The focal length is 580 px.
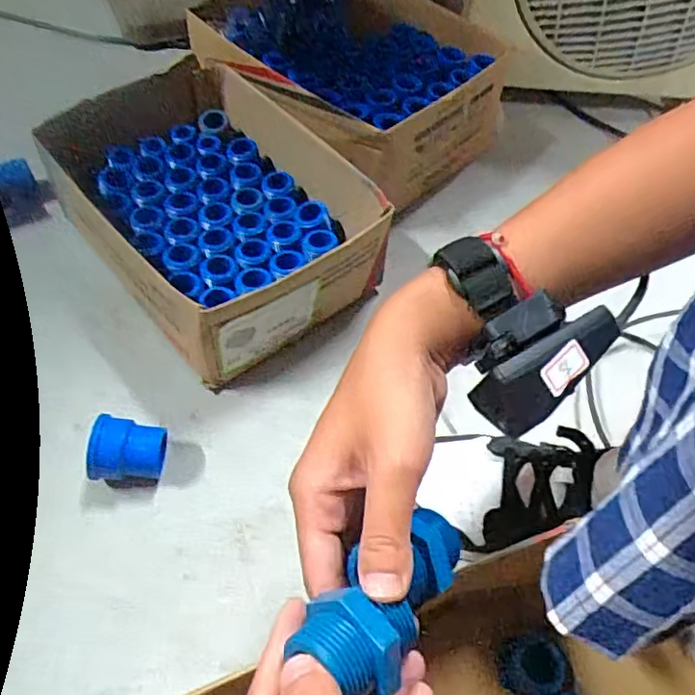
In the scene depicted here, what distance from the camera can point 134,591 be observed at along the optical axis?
0.407 meters

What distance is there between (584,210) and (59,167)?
1.441 feet

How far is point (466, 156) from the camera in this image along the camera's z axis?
0.651m

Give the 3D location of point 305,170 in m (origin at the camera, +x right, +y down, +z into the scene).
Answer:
(-0.042, -0.176, 0.581)

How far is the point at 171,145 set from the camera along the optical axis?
1.948 feet

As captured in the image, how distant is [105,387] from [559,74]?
62.4 cm

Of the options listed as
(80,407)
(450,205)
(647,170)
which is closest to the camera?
(647,170)

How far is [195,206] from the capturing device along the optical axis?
0.547 metres

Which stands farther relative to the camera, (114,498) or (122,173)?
(122,173)

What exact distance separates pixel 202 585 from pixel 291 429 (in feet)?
0.441

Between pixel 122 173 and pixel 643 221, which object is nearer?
pixel 643 221

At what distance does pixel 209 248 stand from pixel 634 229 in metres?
0.353

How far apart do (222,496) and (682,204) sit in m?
0.358

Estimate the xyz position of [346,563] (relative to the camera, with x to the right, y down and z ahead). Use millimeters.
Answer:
(-1, 93, 252)

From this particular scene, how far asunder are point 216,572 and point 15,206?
1.368 ft

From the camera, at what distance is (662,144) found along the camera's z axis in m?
0.283

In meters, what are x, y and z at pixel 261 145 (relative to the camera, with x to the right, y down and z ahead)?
(-0.092, -0.214, 0.620)

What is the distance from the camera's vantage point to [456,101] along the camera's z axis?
22.80 inches

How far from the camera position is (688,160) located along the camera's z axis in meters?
0.278

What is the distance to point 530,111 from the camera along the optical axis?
2.476 feet

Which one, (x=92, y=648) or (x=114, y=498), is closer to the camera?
(x=92, y=648)

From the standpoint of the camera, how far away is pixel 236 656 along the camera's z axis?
0.387 metres

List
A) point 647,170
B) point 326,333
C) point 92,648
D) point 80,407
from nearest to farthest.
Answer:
point 647,170 < point 92,648 < point 80,407 < point 326,333
